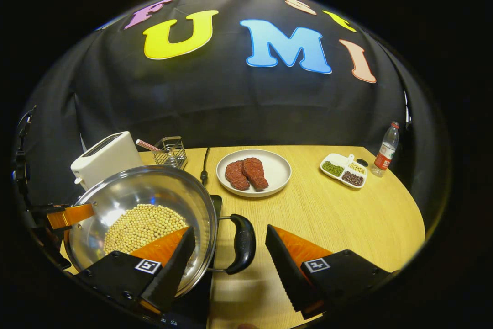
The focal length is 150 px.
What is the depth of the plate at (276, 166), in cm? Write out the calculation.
Physical size ≈ 20.3 cm
Edges: (216, 173), (291, 173)
Apparent size = 291 − 216 = 75 px
Distance from the camera = focal length × physical size ÷ apparent size = 150 × 20.3 ÷ 75 = 40.6 cm
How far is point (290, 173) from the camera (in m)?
0.351
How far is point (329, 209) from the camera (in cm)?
27.3
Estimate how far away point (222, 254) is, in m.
0.218
